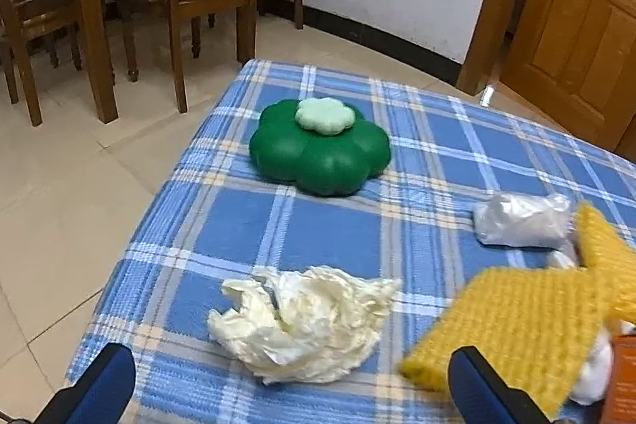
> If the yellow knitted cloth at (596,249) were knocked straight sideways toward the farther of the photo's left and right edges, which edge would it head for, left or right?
Left
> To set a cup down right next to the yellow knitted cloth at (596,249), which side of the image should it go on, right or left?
Right
